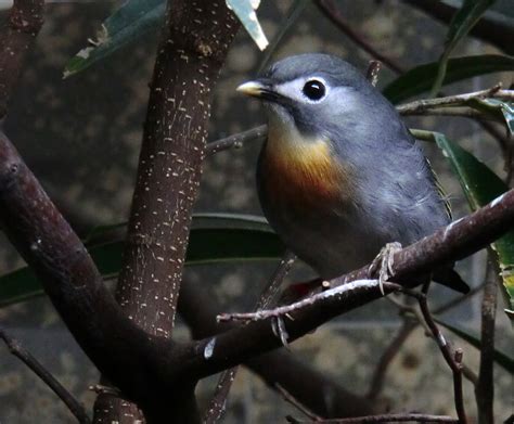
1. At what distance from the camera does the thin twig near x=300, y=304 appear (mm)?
484 mm
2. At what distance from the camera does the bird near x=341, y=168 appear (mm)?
615 mm
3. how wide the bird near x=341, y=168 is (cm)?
6.2 cm
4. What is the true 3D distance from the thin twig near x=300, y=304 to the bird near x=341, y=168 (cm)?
13.9 cm
